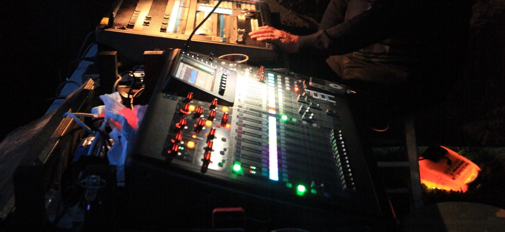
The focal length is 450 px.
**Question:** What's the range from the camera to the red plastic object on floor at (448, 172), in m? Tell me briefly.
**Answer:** The red plastic object on floor at (448, 172) lies at roughly 2.514 m from the camera.

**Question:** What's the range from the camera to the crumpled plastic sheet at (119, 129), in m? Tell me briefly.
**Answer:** The crumpled plastic sheet at (119, 129) lies at roughly 1.487 m from the camera.

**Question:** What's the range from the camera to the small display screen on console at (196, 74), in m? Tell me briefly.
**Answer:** The small display screen on console at (196, 74) lies at roughly 1.516 m from the camera.

